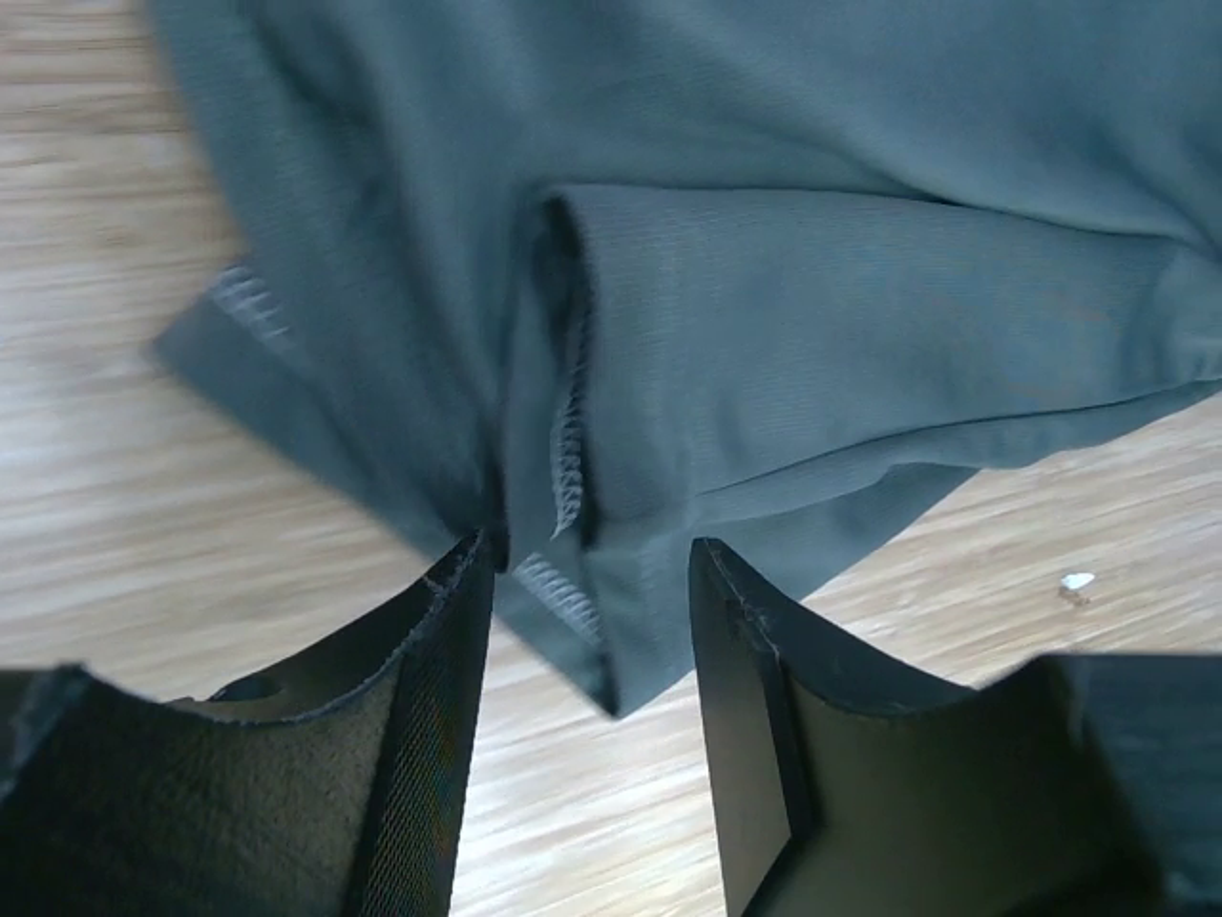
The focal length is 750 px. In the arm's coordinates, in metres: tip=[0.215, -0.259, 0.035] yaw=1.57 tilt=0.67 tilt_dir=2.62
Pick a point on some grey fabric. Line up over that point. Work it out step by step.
Grey fabric: at (613, 281)
Going straight down, the gripper lands at: (576, 533)
Gap right in the picture ~ 0.002 m
Gap up in the picture ~ 0.053 m
Picture right, in the arm's axes = (cos(yaw), sin(yaw)) = (cos(1.57), sin(1.57)) = (0.001, 1.000)
Picture up, in the arm's axes = (-sin(yaw), cos(yaw)) = (-1.000, 0.001)
Move = gap right * picture right + gap up * picture up = 0.002 * (0.001, 1.000) + 0.053 * (-1.000, 0.001) = (-0.053, 0.002) m
New position = tip + move = (0.215, -0.259) + (-0.053, 0.002) = (0.162, -0.257) m
Length of the move = sqrt((-0.053)**2 + 0.002**2) = 0.053 m
Lined up before moving (within 0.02 m)? 0.053 >= 0.02, so no
